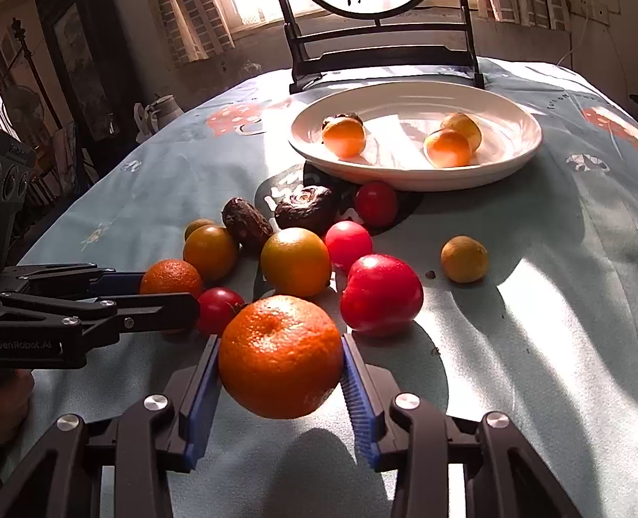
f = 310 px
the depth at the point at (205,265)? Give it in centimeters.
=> 18.9cm.
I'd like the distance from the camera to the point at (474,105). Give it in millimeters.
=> 313mm.
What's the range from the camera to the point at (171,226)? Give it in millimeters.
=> 273mm.
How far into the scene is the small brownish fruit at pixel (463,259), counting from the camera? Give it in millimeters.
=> 154mm.
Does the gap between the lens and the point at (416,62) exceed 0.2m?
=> Yes.
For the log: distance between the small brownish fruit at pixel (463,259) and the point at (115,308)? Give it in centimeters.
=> 17.3cm.
